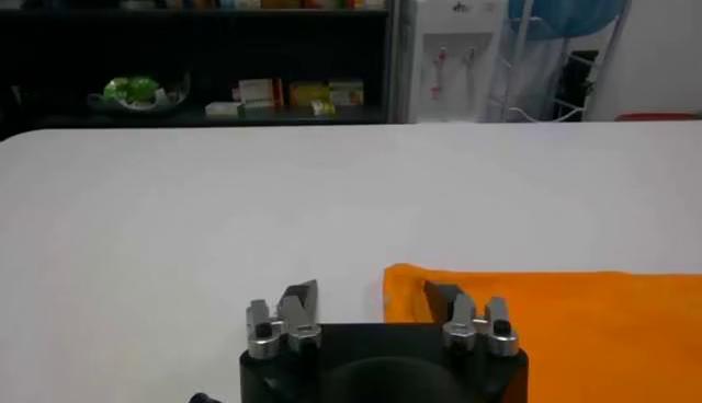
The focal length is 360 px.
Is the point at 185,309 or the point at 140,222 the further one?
the point at 140,222

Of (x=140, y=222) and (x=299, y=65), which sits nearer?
(x=140, y=222)

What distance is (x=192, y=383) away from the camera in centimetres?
18.2

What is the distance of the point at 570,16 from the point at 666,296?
1.25m

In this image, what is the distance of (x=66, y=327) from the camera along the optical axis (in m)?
0.21

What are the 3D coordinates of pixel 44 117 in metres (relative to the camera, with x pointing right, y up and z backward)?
(-1.197, 0.350, -1.398)

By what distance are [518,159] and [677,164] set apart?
6.37 inches

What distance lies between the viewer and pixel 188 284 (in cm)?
23.9

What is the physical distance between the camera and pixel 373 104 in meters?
1.55

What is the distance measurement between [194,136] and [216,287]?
0.27 meters

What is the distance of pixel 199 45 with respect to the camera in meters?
1.48

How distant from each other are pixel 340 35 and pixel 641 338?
1524 millimetres

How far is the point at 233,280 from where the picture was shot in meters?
0.24

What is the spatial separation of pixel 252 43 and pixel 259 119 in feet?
1.14

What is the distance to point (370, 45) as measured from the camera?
151.5cm

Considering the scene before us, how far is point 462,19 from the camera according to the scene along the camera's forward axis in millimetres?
1151

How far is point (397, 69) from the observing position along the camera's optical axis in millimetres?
1429

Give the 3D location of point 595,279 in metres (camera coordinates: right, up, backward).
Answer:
(0.161, -0.048, -0.237)

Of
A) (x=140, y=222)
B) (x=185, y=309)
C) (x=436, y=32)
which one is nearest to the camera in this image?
(x=185, y=309)

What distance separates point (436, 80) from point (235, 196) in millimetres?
1123

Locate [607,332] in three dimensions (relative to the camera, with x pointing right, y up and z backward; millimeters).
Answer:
(146, -71, -204)

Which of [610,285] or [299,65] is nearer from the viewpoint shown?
[610,285]

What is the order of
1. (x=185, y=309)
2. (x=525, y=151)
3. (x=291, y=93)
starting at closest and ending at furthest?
(x=185, y=309) < (x=525, y=151) < (x=291, y=93)
